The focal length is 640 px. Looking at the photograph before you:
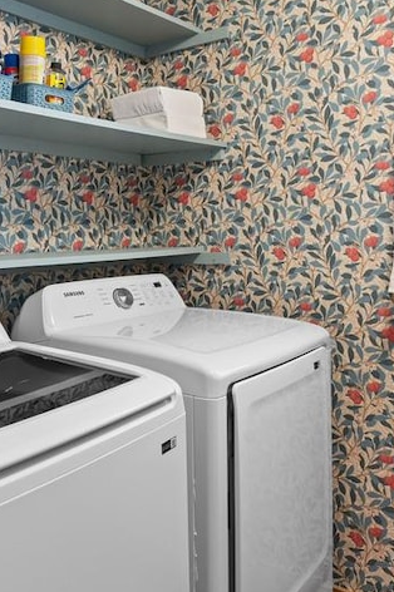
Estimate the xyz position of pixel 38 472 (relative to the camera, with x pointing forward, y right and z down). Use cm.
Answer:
(110, -27, 29)

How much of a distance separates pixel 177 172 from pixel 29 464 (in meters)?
1.71

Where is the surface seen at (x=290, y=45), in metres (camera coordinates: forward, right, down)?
(2.24, 0.34, -0.92)

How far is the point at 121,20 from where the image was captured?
2.26 meters

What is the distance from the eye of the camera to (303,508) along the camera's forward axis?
1.94 metres

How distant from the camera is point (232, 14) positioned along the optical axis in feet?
7.78

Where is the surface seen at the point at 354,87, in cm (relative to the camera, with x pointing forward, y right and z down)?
(213, 54, -72)

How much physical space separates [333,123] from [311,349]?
0.80 meters

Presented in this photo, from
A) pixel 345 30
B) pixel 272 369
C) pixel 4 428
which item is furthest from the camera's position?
pixel 345 30

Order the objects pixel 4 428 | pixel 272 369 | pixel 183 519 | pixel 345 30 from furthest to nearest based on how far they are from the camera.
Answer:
pixel 345 30, pixel 272 369, pixel 183 519, pixel 4 428

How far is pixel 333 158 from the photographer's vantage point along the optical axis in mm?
2203

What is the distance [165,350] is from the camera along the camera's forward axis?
5.53 ft

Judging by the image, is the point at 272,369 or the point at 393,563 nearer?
the point at 272,369

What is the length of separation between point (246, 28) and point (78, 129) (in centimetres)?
83

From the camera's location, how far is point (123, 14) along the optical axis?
7.16 feet

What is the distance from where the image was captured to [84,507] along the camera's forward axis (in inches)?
46.8

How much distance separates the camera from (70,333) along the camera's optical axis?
6.43 feet

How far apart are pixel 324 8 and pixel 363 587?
6.50 feet

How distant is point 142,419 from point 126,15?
1.55 m

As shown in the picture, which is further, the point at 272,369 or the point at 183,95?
the point at 183,95

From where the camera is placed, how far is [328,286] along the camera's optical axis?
2.26 m

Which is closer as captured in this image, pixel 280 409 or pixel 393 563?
pixel 280 409

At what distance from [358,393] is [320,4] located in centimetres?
135
